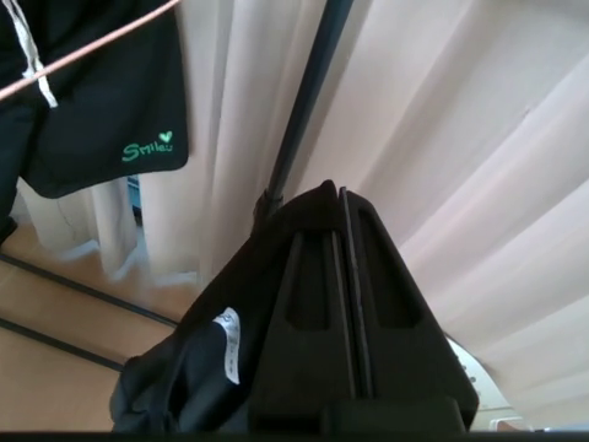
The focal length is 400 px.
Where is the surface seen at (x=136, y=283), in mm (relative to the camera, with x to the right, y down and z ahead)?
(-507, 200, 1300)

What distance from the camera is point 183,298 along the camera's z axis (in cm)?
130.8

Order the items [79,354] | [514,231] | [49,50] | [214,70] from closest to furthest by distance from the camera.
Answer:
[49,50] < [214,70] < [514,231] < [79,354]

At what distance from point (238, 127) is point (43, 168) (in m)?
0.310

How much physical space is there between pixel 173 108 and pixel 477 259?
636mm

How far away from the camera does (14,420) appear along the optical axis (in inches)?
39.88

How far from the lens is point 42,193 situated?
0.662 meters

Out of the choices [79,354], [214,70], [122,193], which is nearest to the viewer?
[214,70]

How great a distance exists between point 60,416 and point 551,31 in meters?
1.303

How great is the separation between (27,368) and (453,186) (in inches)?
45.89

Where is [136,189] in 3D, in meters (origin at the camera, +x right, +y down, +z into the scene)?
(-0.386, -0.077, 0.991)

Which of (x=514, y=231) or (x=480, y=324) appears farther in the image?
(x=480, y=324)

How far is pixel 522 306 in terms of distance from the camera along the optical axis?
2.744 ft

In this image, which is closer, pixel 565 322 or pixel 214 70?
pixel 214 70

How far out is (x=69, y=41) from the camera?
49.2cm

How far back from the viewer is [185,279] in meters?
1.236

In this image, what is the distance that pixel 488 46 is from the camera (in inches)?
19.62

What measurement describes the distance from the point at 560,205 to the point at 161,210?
833mm

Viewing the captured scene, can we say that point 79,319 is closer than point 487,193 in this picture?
No

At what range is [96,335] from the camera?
117.5 centimetres

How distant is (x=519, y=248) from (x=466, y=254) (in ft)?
0.320

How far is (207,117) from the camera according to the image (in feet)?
2.130

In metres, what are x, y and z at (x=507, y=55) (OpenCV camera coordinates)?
(0.270, -0.209, 0.494)
